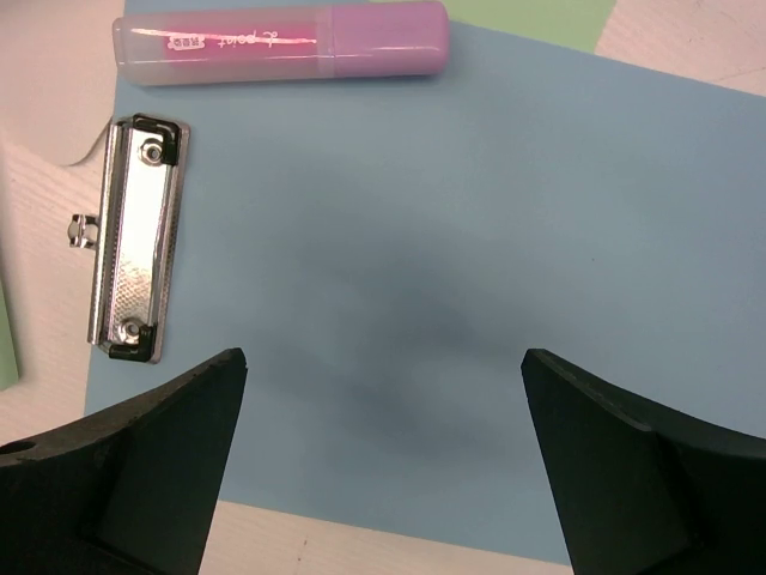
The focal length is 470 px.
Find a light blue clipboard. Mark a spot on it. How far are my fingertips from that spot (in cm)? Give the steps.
Where the fingertips would meet: at (382, 364), depth ≈ 14.9 cm
Light blue clipboard: at (479, 240), depth ≈ 19.1 cm
Ahead = object depth − fingertip depth = 19.1 − 14.9 = 4.2 cm
Right of the fingertips ≈ 3.9 cm
Down from the fingertips ≈ -4.4 cm
Straight-line distance = √(ahead² + right² + down²) = √(4.2² + 3.9² + (-4.4)²) = 7.2 cm
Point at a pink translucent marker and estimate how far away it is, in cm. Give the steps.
Position in the image: (281, 42)
Opposite edges: (115, 51), (449, 37)
Apparent span = √((449 − 115)² + (51 − 37)²) = 334 px
Actual span ≈ 11.9 cm
Distance = focal length × actual span ÷ apparent span = 470 × 11.9 ÷ 334 = 16.7 cm
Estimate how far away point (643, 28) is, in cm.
17.7
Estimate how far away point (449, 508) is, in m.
0.212
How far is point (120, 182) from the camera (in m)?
0.180
